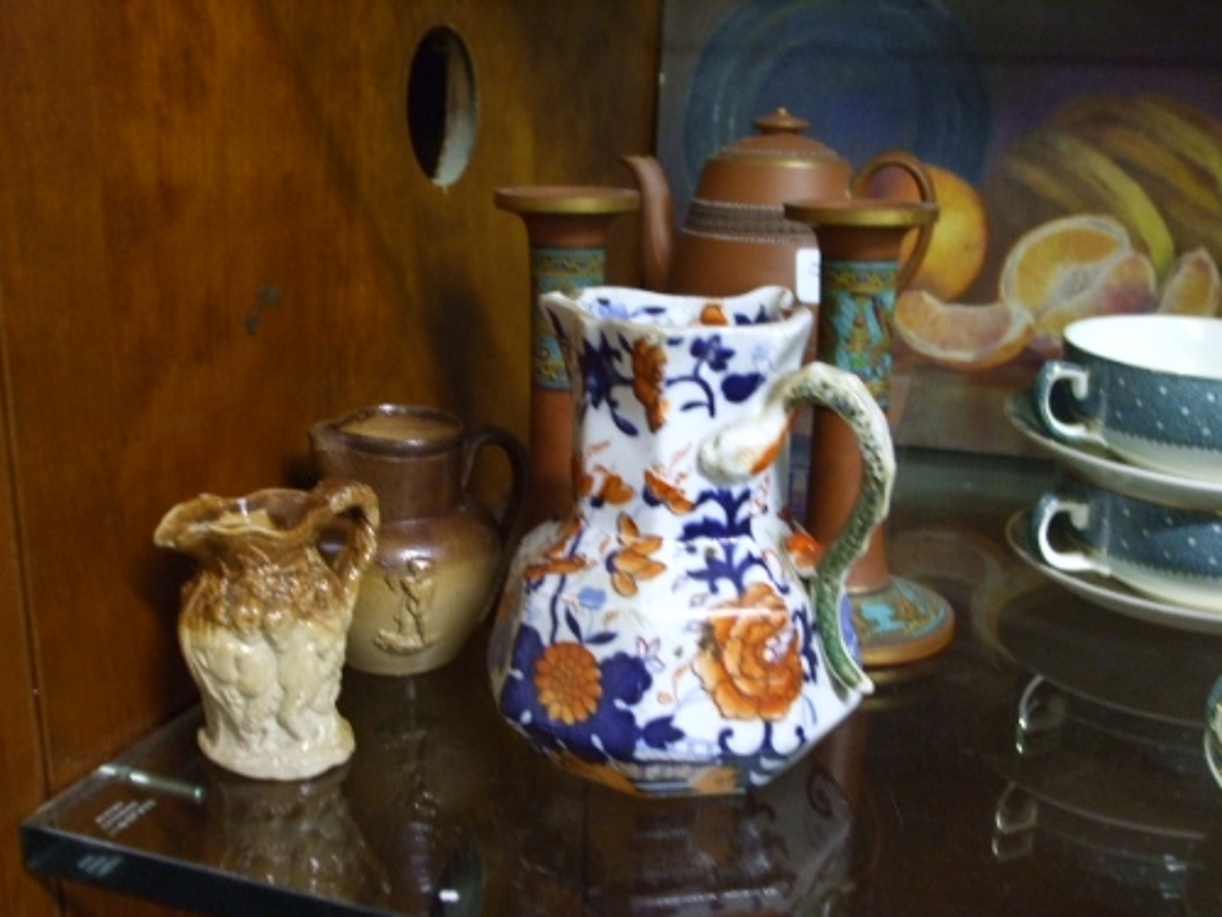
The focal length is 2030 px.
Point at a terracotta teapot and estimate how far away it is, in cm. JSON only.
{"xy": [753, 213], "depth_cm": 94.8}
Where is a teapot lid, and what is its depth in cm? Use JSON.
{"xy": [775, 167], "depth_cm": 94.8}
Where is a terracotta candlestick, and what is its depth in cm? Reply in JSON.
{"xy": [834, 448], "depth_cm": 87.7}
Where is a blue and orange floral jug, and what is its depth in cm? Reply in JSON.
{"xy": [685, 551], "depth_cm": 75.1}
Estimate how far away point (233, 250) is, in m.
0.799
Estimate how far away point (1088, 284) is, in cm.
111.0
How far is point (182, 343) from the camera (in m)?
0.778
